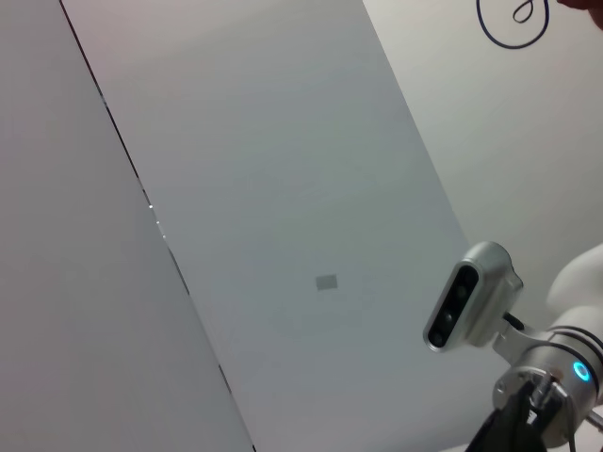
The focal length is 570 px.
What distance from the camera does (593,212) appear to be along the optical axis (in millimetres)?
1059

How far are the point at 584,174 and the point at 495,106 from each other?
7.98 inches

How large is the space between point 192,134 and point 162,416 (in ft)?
1.292

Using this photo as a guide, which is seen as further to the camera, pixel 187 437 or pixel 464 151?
pixel 464 151

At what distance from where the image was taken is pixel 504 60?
1.073 m

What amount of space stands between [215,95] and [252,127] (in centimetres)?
7.2

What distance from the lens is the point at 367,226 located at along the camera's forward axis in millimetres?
793

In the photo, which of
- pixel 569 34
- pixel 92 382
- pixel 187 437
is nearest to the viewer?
pixel 92 382

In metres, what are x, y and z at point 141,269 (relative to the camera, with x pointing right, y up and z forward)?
(-0.204, -0.054, 0.765)

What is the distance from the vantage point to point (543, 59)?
1057 millimetres

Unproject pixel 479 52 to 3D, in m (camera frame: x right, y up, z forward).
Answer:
(0.344, 0.332, 1.087)

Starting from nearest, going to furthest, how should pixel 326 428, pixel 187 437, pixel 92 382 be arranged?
pixel 92 382 < pixel 187 437 < pixel 326 428

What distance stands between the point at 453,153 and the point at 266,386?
57.9 cm

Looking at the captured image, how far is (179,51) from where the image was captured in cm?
83.7

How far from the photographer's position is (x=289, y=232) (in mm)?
819

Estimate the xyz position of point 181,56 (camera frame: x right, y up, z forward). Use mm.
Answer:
(-165, 250, 837)

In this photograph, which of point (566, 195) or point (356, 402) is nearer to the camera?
point (356, 402)

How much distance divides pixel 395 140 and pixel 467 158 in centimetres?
38.3

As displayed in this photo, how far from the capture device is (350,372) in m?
0.815

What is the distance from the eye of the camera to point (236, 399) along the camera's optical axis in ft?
2.818

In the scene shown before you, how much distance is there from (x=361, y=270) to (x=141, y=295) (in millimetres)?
297

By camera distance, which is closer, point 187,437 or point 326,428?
point 187,437

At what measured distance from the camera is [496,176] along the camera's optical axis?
1096 mm
